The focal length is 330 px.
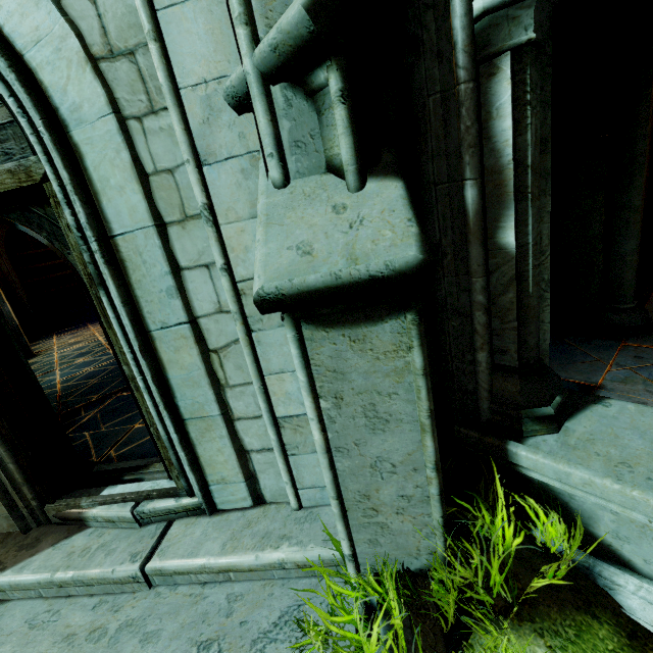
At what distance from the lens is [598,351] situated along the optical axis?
359 cm

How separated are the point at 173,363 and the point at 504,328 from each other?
2189 mm

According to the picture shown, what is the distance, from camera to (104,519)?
284 centimetres

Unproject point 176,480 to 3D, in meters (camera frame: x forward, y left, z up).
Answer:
(2.77, 1.28, -1.30)

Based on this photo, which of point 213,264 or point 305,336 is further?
point 213,264

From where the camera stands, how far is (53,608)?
2.48 m

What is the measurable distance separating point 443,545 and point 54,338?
14052 millimetres

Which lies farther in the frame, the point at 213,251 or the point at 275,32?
the point at 213,251

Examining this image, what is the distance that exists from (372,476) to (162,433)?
1.76m

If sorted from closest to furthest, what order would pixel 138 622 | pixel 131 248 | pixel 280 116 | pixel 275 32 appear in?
pixel 275 32 < pixel 280 116 < pixel 131 248 < pixel 138 622

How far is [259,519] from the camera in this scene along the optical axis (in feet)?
8.59

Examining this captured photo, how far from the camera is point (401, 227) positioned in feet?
4.03

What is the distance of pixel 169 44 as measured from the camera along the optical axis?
5.53 feet

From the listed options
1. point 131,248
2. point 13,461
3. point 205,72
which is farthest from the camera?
point 13,461

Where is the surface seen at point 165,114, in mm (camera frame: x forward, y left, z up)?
(1843, 907, 1195)

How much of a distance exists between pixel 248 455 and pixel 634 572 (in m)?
2.40

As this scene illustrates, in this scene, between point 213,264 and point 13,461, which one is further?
point 13,461

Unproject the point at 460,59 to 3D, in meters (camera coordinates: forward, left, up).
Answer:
(1.47, -0.61, 1.20)

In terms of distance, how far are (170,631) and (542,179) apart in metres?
3.73

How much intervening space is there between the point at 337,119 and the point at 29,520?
4.11 m

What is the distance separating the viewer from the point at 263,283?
122 centimetres

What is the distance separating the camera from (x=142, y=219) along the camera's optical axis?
6.63 feet

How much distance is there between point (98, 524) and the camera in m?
2.90
